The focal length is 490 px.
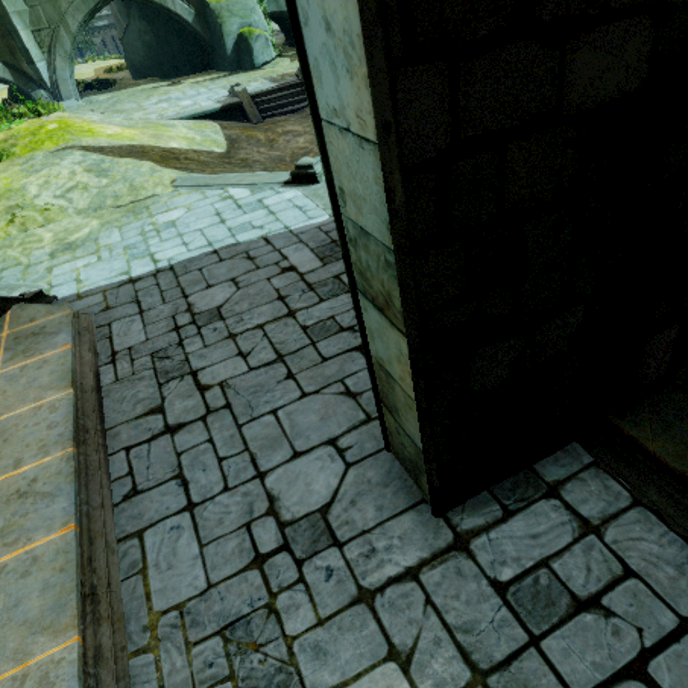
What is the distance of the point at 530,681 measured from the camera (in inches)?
114

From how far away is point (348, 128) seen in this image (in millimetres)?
2694

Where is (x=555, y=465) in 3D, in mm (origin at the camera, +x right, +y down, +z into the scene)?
(1949, 1128, 4202)

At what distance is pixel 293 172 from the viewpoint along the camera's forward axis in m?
11.6

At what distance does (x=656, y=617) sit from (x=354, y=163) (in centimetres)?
358

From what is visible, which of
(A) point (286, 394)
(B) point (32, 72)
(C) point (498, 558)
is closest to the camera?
(C) point (498, 558)

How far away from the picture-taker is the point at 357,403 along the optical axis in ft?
17.8

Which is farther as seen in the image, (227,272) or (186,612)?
(227,272)

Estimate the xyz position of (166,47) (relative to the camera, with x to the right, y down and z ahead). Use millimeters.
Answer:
(-9077, -15234, 28508)

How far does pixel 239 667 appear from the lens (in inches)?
134

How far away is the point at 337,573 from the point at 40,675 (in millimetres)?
2182

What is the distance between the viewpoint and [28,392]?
20.9 ft

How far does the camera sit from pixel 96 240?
1111 centimetres

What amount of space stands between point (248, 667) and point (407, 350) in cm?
259

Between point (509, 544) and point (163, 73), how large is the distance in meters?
32.4

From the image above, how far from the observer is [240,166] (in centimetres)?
1626

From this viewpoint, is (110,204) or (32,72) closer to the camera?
(110,204)

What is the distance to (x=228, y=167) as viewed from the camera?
1590cm

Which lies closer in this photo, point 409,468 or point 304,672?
point 304,672

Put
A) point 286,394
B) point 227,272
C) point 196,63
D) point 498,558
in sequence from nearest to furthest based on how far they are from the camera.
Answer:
1. point 498,558
2. point 286,394
3. point 227,272
4. point 196,63

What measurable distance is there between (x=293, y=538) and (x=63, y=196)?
12.2 m

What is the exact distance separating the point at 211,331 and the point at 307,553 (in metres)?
4.07

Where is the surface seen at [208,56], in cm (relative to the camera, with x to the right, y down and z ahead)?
(-703, -1514, 2894)
